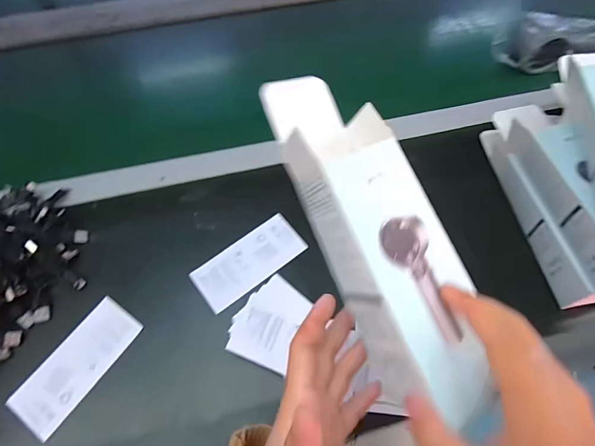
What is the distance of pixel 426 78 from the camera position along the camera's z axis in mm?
672

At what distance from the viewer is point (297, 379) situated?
0.22m

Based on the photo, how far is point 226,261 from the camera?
394mm

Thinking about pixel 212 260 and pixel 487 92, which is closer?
pixel 212 260

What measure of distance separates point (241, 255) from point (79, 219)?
0.617 feet

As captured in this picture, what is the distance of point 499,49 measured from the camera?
53.6cm

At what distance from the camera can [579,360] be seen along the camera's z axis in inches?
40.98

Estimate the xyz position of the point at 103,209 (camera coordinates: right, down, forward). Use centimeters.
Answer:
(-22.6, -1.6, 41.8)

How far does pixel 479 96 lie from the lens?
25.10 inches

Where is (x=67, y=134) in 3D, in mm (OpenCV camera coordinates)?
(-546, -211, 853)

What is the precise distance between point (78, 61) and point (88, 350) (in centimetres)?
75.1

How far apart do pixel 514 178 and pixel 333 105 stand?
25.2 cm

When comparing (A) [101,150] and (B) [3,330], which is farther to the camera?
(A) [101,150]

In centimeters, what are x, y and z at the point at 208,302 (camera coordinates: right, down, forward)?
(-9.2, 8.3, 37.1)

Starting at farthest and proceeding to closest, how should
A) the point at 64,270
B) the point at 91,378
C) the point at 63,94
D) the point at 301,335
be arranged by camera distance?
the point at 63,94 → the point at 64,270 → the point at 91,378 → the point at 301,335

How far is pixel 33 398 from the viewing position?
1.082 ft

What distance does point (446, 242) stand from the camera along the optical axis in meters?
0.22

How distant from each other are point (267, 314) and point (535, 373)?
223 millimetres

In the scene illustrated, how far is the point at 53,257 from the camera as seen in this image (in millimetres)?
380

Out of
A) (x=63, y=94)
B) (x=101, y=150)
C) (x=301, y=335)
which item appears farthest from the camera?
(x=101, y=150)

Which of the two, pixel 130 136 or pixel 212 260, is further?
pixel 130 136

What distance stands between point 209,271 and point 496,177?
361mm

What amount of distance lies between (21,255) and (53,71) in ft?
1.98
